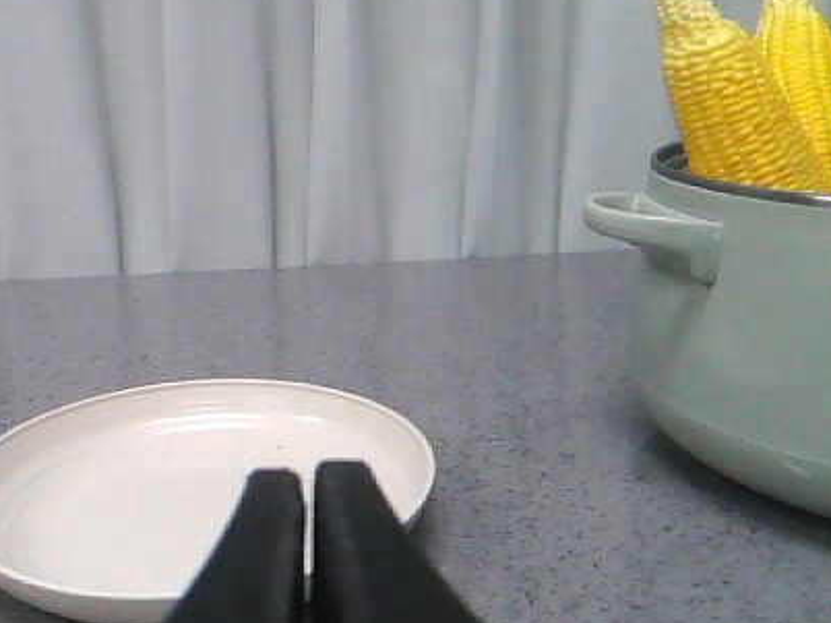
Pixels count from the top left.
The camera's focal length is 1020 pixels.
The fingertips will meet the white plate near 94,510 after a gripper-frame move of 8.4 cm to the left, 17.6 cm down and 26.4 cm forward.
